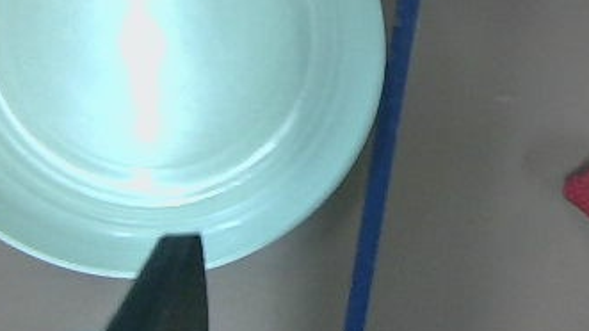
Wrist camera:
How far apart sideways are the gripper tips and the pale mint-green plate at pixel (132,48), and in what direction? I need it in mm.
125 to the left
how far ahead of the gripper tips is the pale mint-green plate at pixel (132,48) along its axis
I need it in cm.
19.2
